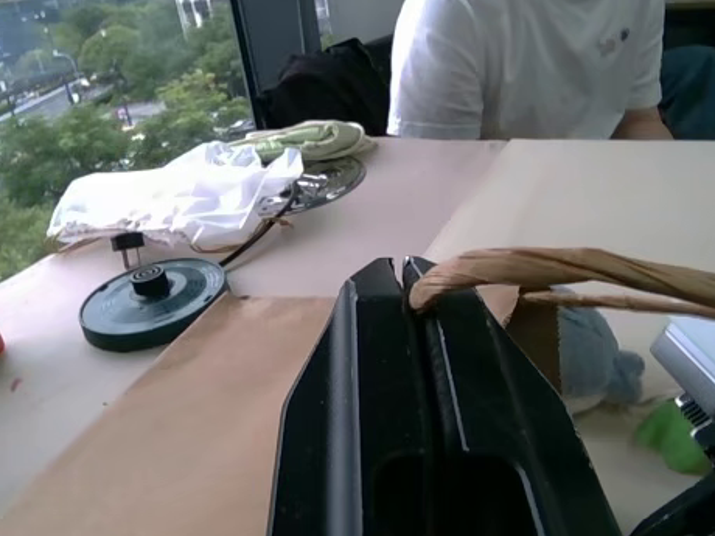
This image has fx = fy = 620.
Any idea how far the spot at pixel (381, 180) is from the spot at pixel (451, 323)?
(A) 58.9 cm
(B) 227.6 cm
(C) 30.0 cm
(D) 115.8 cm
A
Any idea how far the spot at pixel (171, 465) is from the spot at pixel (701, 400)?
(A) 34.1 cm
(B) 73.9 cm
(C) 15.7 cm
C
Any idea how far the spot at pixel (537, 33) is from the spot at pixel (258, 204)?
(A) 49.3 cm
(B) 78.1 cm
A
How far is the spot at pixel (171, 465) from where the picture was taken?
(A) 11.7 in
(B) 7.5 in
B
